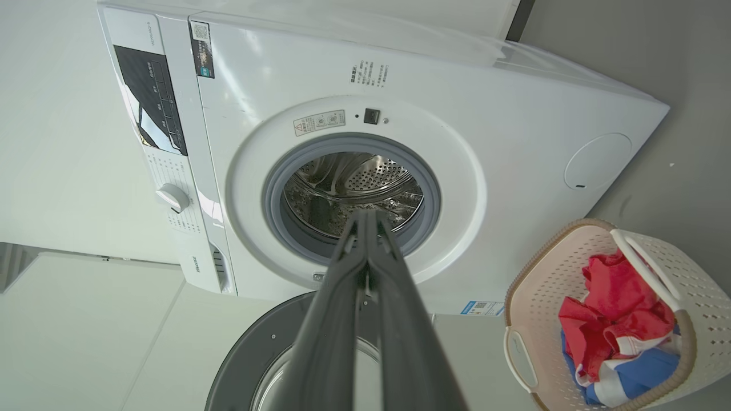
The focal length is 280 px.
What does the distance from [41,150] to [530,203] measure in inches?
63.33

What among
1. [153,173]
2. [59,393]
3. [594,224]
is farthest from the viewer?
[59,393]

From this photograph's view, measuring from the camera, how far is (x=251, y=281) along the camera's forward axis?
2.171 ft

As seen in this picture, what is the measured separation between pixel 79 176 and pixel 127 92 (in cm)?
106.9

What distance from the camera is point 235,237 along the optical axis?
564 mm

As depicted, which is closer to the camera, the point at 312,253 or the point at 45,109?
the point at 312,253

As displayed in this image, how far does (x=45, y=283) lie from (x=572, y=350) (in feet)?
6.284

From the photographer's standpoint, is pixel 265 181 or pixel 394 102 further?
pixel 265 181

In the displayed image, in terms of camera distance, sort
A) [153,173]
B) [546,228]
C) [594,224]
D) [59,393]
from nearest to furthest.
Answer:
[594,224]
[153,173]
[546,228]
[59,393]

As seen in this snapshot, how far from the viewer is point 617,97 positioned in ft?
1.325

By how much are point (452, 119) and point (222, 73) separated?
321 millimetres

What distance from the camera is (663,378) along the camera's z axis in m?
0.324

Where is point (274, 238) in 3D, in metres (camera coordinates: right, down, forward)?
(-0.183, 0.074, 0.596)

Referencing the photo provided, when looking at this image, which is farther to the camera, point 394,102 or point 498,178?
point 498,178

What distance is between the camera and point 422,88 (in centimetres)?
38.5

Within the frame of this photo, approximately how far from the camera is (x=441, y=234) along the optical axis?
0.594 metres

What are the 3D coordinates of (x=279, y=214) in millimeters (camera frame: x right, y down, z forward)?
(-160, 22, 549)

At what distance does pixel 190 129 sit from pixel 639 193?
0.752 m

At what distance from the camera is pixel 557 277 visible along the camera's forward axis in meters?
0.535

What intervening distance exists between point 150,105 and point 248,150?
0.474 feet

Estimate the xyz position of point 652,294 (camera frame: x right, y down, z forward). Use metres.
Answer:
(0.380, 0.119, 0.353)

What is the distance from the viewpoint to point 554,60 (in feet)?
1.932

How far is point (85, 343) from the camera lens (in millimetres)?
1042
